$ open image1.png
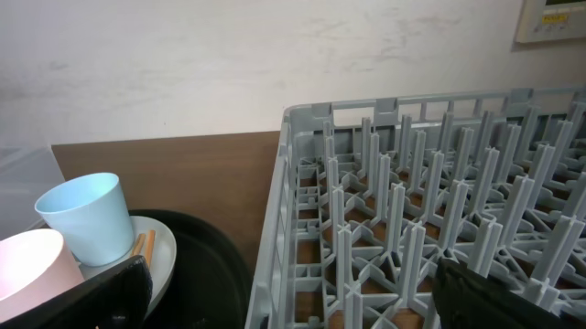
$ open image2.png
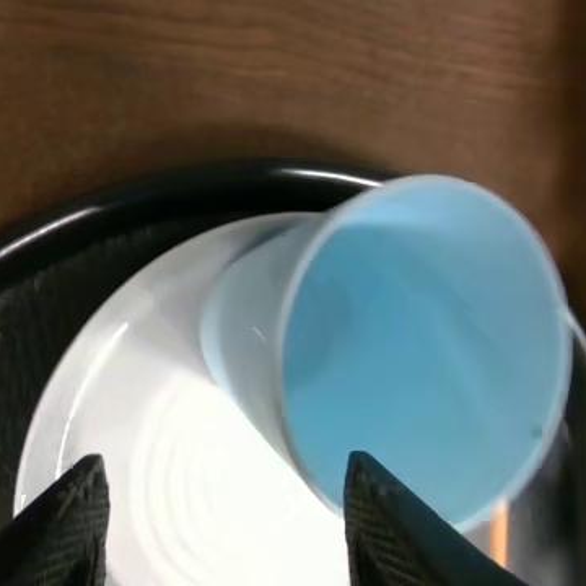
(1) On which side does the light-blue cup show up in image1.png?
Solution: left
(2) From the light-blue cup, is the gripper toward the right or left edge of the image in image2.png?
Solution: left
